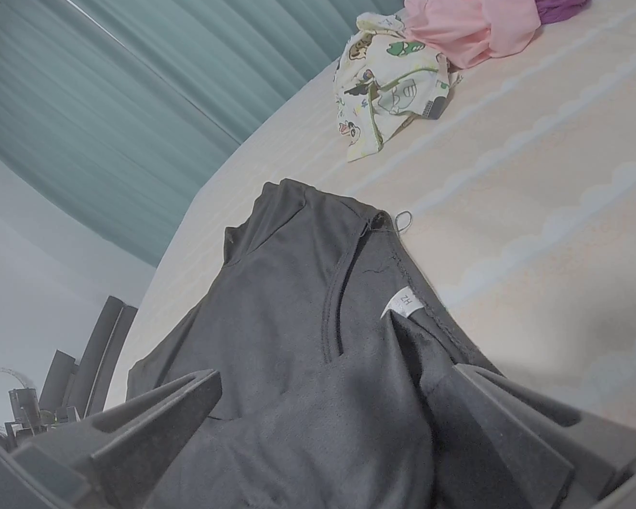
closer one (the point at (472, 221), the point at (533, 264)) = the point at (533, 264)
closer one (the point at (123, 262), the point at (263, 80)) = the point at (263, 80)
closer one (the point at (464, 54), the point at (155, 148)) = the point at (464, 54)
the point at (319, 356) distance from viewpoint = 16.5 centimeters
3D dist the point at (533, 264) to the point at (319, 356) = 14.2 centimeters
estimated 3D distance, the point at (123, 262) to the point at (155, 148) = 116.7 centimeters
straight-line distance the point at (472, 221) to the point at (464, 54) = 25.3 centimeters
